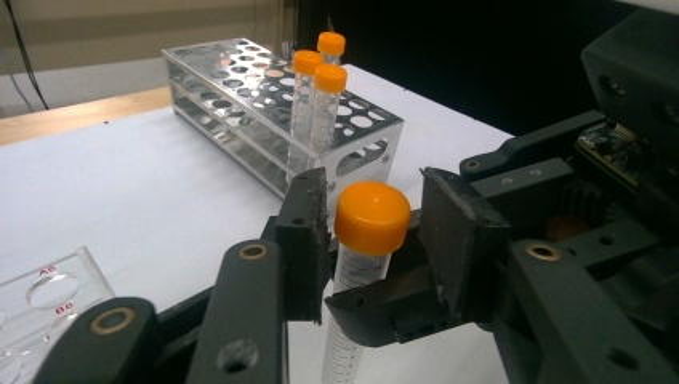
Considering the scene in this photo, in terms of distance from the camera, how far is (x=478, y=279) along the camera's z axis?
7.1 centimetres

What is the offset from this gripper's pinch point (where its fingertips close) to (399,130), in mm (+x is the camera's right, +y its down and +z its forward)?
(43, -56, 192)

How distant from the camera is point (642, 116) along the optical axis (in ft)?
0.348

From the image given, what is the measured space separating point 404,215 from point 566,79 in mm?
983

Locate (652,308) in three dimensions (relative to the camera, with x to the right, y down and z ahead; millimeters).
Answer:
(71, 26, 79)

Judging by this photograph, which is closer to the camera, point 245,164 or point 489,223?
point 489,223

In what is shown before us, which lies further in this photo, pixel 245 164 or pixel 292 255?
pixel 245 164

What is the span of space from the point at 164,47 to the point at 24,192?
1382mm

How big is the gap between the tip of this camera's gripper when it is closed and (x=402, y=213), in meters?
0.017

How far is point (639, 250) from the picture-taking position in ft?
0.299

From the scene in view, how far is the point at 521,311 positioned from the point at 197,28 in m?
1.706

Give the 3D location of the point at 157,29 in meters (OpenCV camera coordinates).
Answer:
(-0.725, -0.650, 1.378)

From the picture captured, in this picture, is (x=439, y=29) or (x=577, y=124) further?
(x=439, y=29)

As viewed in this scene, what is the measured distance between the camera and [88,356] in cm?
4.8

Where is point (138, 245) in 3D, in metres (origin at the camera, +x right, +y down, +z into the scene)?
(-0.146, 0.039, 0.251)

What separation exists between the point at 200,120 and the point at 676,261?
14.78 inches

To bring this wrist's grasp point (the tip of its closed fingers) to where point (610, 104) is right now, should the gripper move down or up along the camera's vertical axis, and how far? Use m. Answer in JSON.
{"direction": "up", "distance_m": 0.032}

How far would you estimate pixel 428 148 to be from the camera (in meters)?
0.420

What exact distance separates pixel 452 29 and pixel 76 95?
5.874ft

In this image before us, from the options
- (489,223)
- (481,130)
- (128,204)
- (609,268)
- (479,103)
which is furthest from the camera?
(479,103)

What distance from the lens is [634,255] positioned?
92 millimetres

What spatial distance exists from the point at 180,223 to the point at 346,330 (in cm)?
21.1

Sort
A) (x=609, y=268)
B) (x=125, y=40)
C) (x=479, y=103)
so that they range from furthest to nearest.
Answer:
1. (x=125, y=40)
2. (x=479, y=103)
3. (x=609, y=268)

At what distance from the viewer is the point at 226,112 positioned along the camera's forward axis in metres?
0.328

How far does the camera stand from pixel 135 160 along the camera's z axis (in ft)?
1.074

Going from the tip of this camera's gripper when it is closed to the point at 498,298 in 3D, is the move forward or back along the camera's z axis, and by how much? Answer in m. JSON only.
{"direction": "back", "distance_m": 0.042}

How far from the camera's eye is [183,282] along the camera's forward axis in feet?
0.764
